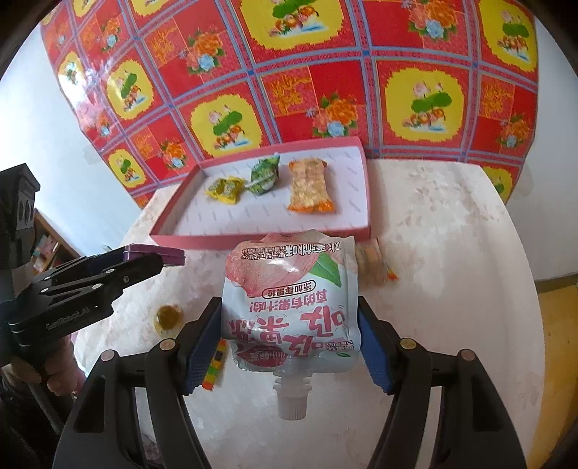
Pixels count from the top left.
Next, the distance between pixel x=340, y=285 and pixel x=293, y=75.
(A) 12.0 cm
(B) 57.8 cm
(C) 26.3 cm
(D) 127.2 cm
C
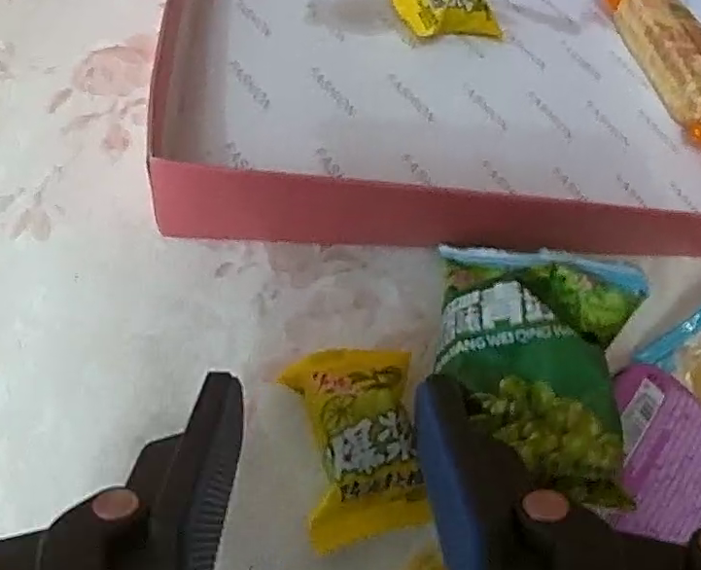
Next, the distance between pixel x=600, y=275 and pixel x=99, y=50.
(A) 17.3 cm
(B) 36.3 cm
A
